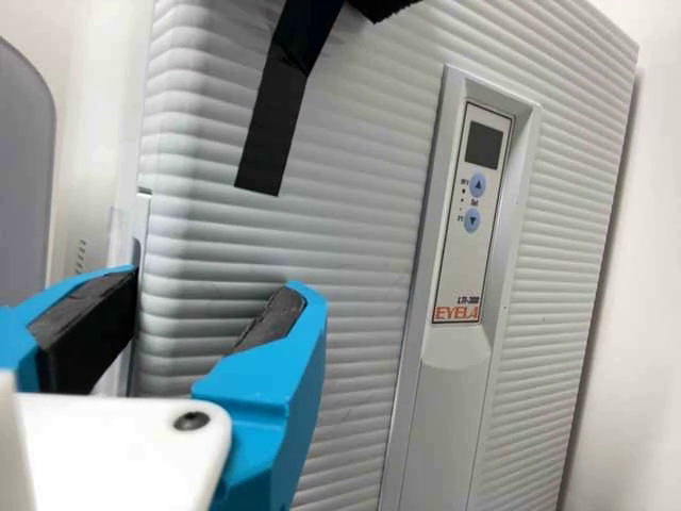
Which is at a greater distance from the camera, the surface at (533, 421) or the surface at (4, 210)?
The farther one is the surface at (533, 421).

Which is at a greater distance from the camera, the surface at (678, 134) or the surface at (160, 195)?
The farther one is the surface at (678, 134).

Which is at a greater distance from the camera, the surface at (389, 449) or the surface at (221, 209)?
The farther one is the surface at (389, 449).

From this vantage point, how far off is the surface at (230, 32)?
0.179 m from the camera.

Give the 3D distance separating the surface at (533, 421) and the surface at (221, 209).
Close to 0.278 m.

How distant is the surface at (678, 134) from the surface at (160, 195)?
About 0.358 m.

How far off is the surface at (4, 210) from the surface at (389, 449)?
I get 0.220 m.

